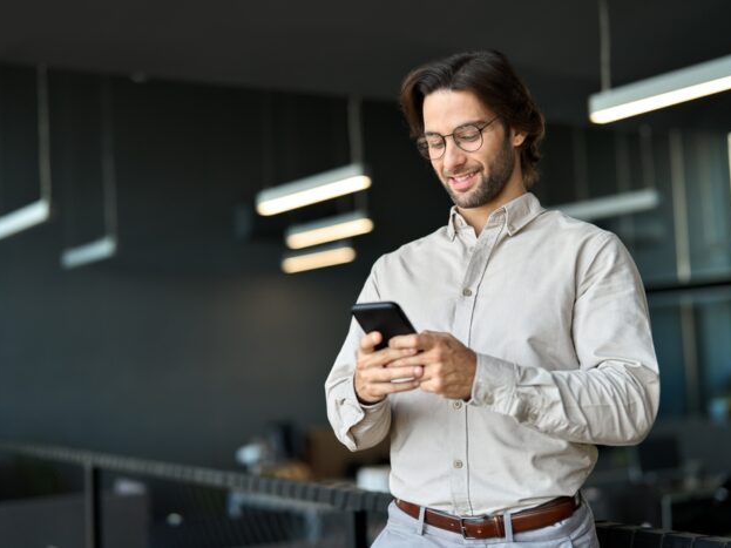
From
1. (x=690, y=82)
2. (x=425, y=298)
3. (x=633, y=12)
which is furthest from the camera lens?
(x=633, y=12)

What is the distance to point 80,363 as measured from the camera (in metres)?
9.08

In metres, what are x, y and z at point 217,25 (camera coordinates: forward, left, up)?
(5.19, 0.71, 1.20)

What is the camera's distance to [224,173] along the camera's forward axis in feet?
33.1

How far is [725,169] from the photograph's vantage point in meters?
9.47

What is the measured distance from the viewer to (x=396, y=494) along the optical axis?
138 cm

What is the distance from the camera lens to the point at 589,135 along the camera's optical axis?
39.0 feet

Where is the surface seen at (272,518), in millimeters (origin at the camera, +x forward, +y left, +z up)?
(7839, 674, -1775)

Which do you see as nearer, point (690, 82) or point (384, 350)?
point (384, 350)

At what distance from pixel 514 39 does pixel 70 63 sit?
2.37 m

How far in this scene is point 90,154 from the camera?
918 cm

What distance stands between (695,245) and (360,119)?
11.6ft

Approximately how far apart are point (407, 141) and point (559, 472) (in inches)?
406

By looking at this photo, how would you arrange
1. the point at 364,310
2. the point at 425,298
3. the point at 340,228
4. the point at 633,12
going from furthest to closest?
the point at 340,228
the point at 633,12
the point at 425,298
the point at 364,310

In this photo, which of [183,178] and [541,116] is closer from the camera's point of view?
[541,116]

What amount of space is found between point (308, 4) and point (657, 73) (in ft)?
7.10

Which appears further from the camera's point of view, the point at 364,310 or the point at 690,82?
the point at 690,82

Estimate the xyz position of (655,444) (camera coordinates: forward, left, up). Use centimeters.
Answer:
(836, -225, -132)

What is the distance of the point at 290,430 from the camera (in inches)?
342

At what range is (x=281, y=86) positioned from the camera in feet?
21.3

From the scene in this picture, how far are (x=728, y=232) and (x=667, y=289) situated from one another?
131cm

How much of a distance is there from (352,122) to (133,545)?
21.6ft

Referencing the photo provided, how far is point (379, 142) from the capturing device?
11.2 m
